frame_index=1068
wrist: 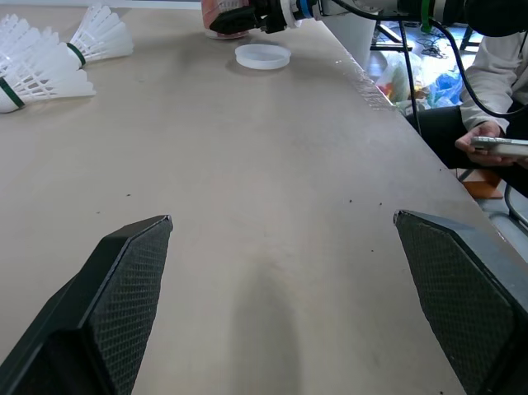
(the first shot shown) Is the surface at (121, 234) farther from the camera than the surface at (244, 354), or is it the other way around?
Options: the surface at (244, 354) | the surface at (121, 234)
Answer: the surface at (244, 354)
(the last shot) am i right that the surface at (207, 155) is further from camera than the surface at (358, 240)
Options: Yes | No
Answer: Yes
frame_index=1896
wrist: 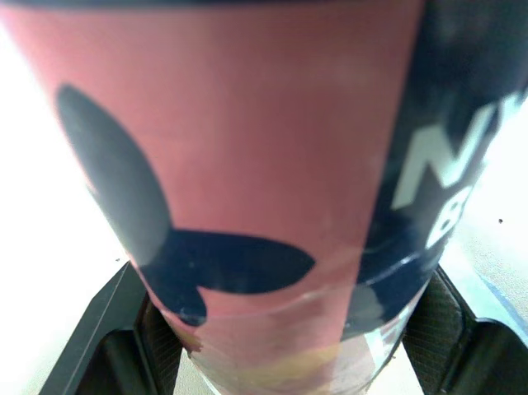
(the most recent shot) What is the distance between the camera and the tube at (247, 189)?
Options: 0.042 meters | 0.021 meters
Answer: 0.042 meters
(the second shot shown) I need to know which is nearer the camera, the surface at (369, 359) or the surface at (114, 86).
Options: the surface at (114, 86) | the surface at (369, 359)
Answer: the surface at (114, 86)
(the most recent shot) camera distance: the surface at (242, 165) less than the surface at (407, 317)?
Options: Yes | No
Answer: Yes
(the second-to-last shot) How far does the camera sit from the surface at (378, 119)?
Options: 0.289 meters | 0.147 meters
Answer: 0.289 meters
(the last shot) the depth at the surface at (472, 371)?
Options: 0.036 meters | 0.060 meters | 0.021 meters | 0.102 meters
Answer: 0.060 meters
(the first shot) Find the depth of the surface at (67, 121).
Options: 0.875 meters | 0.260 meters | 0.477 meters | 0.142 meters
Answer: 0.260 meters
